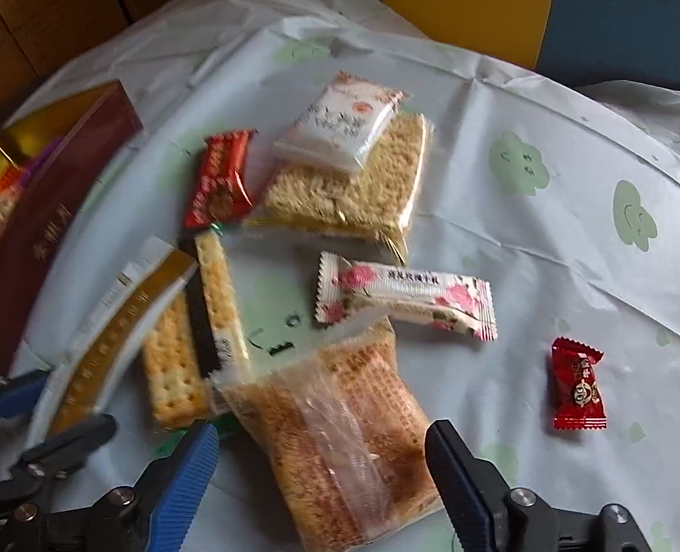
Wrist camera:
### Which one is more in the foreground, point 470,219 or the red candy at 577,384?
red candy at 577,384

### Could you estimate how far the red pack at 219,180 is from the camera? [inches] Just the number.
7.4

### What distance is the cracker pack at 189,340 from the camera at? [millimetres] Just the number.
139

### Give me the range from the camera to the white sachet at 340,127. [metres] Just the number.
0.180

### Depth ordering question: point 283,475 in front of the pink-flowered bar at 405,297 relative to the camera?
Yes

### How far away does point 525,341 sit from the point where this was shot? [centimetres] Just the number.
15.2

